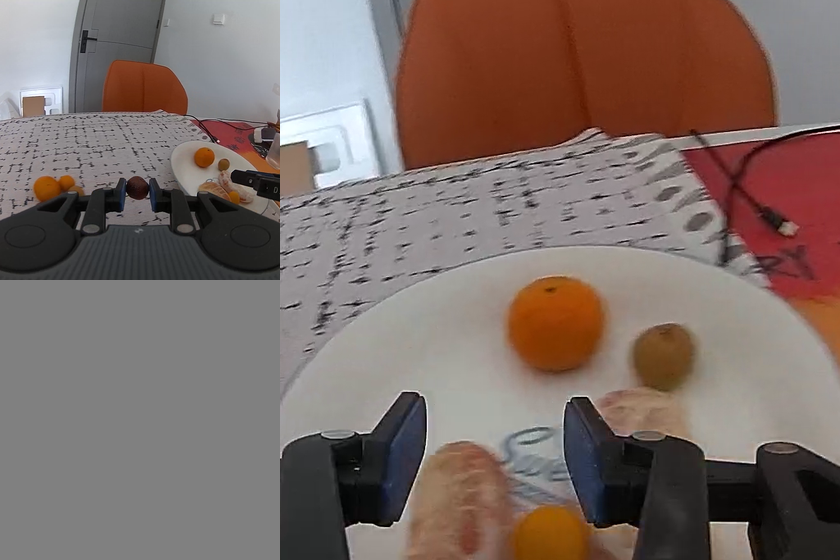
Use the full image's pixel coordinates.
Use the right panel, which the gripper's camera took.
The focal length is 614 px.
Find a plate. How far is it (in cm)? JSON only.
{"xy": [376, 369], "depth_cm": 25.4}
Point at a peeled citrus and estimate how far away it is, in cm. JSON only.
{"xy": [456, 504], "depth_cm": 18.6}
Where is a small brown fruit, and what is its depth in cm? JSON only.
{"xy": [664, 357], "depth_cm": 23.2}
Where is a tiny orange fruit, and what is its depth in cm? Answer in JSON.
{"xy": [549, 539], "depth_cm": 17.0}
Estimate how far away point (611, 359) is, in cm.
25.6
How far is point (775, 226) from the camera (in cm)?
34.9
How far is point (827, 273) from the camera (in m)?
0.31
